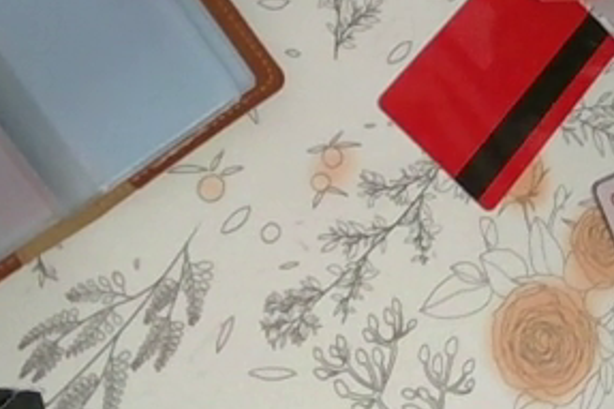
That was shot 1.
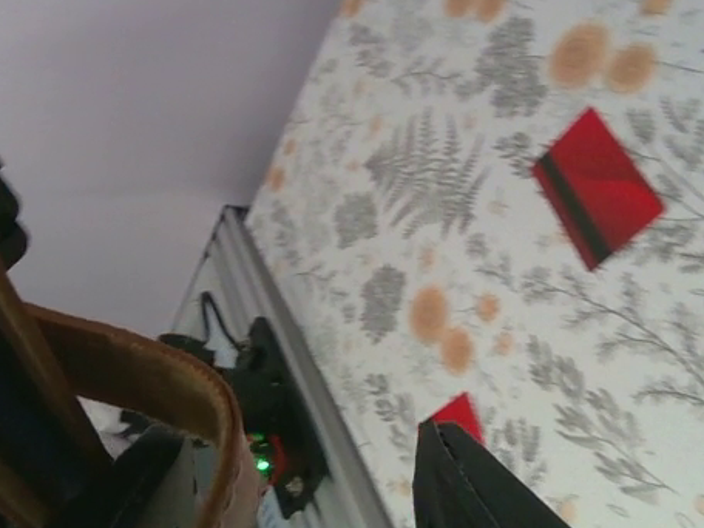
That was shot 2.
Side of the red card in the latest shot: right.
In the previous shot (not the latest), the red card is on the right.
